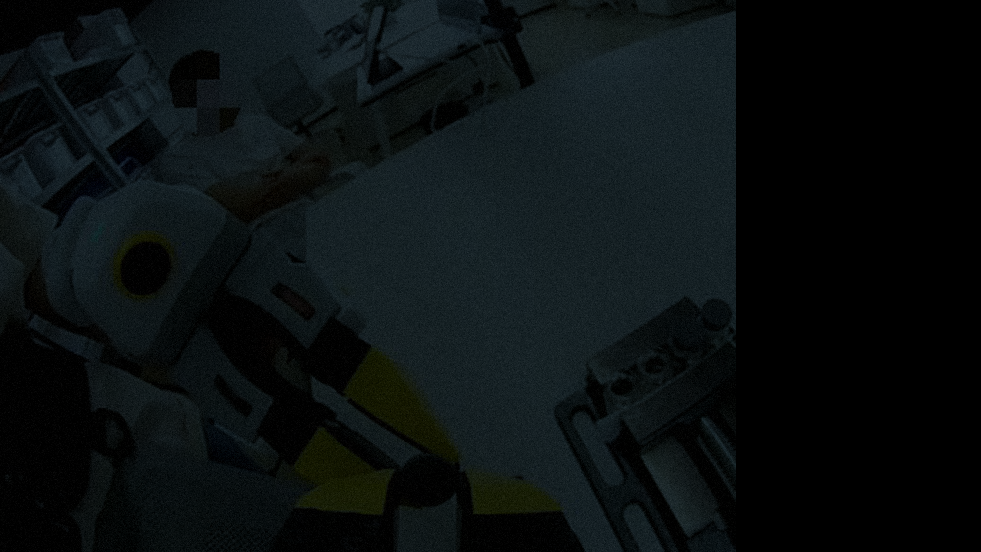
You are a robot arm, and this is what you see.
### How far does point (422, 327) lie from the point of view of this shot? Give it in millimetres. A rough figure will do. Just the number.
345

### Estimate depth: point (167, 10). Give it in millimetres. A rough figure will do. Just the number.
2984

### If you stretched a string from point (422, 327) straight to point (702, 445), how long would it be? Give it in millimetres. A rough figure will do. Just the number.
243

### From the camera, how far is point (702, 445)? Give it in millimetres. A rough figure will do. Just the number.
137

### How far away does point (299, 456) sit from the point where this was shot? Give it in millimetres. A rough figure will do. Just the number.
136

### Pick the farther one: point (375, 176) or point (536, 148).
point (375, 176)

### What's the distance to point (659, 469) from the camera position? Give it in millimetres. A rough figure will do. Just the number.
146

